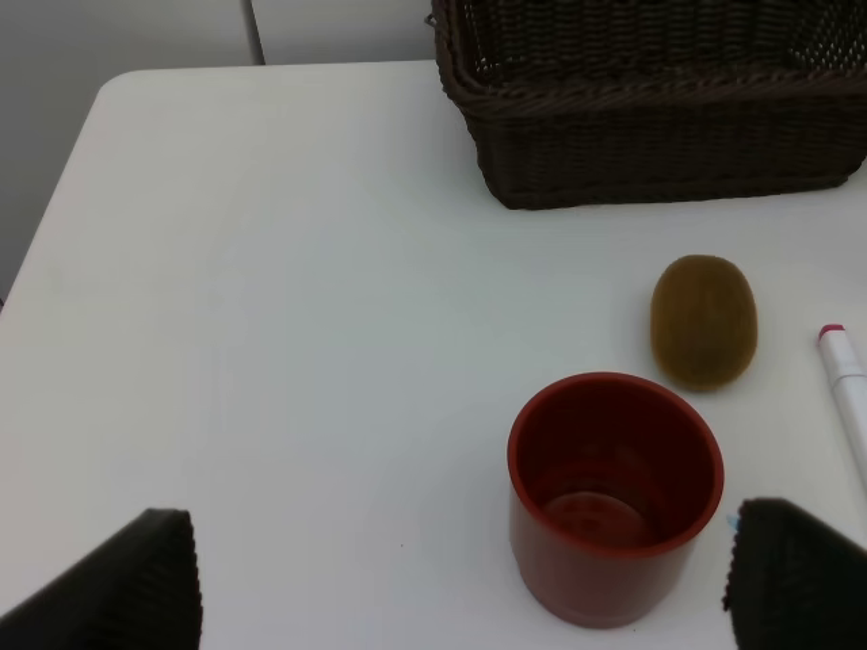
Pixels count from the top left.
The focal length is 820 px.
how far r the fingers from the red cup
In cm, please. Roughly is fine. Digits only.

29

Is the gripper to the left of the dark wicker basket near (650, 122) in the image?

Yes.

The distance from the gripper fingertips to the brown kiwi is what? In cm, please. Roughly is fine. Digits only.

34

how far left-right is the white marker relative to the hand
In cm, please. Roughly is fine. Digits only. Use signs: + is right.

+21

